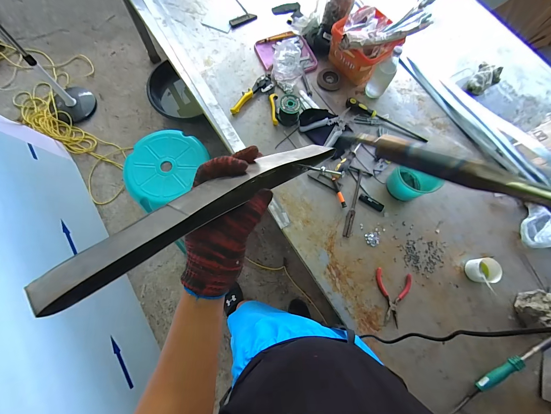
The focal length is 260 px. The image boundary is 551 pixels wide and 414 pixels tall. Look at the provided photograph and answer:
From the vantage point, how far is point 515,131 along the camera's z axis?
849 millimetres

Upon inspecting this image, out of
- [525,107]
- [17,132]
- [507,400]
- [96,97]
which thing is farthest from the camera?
[96,97]

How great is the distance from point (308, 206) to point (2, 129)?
1.506 m

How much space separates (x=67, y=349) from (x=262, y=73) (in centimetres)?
113.9

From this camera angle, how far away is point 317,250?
2.432 feet

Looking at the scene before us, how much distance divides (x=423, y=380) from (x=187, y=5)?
145.5 cm

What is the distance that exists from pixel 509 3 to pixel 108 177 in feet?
8.152

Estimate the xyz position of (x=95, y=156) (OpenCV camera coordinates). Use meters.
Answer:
(-1.132, -0.315, 1.603)

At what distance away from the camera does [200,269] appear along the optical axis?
10.41 inches

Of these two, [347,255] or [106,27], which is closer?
[347,255]

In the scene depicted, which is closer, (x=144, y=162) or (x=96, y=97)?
(x=144, y=162)

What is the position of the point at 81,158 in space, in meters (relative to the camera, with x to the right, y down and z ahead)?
(-1.210, -0.302, 1.589)

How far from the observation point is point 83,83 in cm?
175.8

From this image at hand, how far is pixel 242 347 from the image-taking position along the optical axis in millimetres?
561

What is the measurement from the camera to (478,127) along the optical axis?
2.822ft

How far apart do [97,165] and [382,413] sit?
187.0 cm

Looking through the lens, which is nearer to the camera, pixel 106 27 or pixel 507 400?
pixel 507 400

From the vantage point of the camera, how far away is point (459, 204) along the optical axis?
0.797 meters

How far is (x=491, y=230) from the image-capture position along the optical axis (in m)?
0.792

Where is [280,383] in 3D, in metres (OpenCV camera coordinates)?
(0.007, 0.228, 0.331)

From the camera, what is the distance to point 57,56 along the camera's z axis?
6.056 feet

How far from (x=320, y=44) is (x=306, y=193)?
1.878 feet

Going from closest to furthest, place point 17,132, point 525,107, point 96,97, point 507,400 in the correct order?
point 507,400 → point 525,107 → point 17,132 → point 96,97
